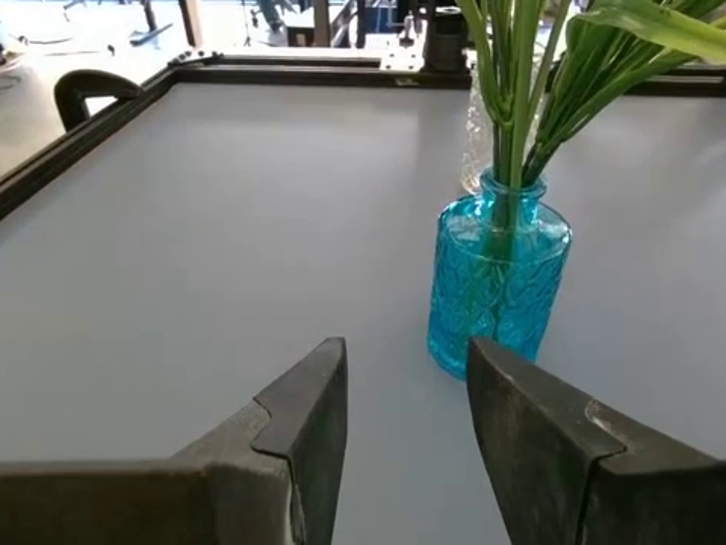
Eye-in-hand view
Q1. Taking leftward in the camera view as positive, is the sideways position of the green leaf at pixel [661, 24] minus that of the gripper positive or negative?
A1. negative

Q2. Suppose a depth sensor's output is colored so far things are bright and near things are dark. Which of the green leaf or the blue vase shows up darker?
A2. the green leaf

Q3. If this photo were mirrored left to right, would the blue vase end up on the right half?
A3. no

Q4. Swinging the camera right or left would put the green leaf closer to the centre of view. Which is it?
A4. right

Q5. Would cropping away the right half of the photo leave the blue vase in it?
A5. no

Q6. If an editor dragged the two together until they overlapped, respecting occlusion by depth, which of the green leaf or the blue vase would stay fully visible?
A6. the green leaf

